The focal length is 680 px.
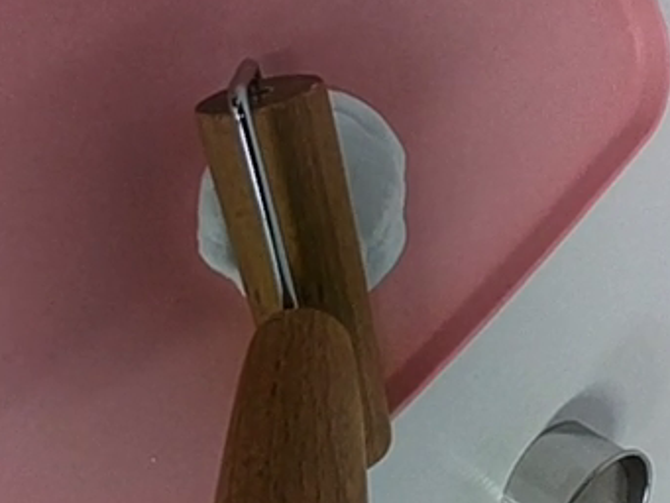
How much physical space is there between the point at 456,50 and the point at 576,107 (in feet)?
0.191

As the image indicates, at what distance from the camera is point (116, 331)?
0.559ft

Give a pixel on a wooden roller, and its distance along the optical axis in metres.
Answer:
[319,268], 0.152 metres

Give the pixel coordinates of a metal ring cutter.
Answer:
(578, 500)

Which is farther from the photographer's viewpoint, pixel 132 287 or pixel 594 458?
pixel 594 458

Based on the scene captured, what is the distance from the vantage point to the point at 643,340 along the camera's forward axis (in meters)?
0.285

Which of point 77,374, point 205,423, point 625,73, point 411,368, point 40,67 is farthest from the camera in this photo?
point 625,73

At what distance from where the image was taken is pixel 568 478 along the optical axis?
0.797 feet

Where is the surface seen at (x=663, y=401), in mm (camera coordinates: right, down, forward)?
(165, 72, 307)

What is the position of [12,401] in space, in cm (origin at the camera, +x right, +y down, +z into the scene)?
(-8.4, 3.9, 16.0)

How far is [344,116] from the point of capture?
0.178m

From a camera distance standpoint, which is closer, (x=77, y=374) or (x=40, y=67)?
(x=40, y=67)

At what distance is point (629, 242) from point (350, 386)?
0.599 ft

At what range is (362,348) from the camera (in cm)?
16.2

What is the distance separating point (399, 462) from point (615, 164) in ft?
0.453

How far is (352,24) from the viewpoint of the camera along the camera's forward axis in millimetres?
183

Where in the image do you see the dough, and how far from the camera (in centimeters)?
(382, 187), 18.4 centimeters

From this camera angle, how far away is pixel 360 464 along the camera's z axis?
0.114 metres

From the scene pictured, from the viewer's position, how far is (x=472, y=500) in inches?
9.97

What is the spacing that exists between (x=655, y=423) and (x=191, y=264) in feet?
0.828
